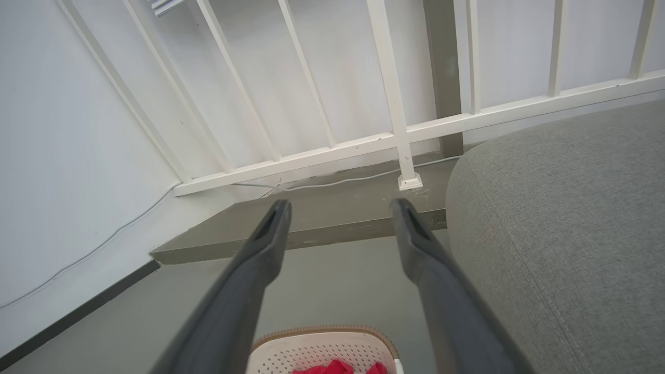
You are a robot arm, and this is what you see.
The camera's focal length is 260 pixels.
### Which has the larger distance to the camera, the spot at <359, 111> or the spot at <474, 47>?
spot at <359, 111>

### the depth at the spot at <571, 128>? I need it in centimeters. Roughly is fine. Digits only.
34

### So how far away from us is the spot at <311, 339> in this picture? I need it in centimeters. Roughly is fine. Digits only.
44

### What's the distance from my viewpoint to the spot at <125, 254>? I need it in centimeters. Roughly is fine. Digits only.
92

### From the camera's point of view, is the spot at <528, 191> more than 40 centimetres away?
no

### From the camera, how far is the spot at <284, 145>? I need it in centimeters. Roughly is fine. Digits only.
106

